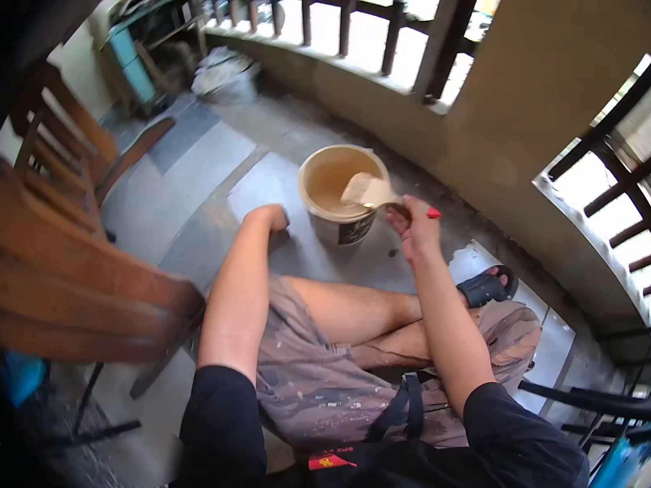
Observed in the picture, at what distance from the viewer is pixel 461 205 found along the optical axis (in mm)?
706

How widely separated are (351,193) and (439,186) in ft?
1.33

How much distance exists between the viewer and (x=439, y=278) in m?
0.37

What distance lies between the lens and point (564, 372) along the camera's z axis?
46.8cm

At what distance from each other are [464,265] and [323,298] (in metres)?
0.43

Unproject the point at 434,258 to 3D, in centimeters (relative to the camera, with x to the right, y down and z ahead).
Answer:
(17.7, 2.5, 38.3)

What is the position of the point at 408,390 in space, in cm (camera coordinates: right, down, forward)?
(13.8, 26.2, 37.0)

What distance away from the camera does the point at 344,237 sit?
1.881 ft

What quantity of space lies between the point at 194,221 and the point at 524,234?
99.6cm

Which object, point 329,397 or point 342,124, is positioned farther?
point 342,124

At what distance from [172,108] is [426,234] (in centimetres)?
114.1

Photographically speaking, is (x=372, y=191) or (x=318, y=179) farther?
(x=318, y=179)

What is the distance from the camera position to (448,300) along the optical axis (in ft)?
1.17

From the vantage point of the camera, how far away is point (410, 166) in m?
0.74

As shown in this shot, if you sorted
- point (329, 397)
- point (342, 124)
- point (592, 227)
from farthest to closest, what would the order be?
point (342, 124) → point (592, 227) → point (329, 397)

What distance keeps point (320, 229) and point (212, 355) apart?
0.43 m

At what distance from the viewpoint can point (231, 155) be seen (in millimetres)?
729

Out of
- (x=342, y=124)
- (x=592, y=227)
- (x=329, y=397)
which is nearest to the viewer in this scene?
(x=329, y=397)

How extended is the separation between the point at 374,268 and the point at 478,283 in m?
0.26

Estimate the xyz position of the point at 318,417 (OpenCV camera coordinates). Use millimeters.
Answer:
(-21, 292, 348)

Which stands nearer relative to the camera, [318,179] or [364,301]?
[364,301]

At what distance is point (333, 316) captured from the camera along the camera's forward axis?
40.5cm

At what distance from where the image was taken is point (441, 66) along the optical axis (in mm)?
441
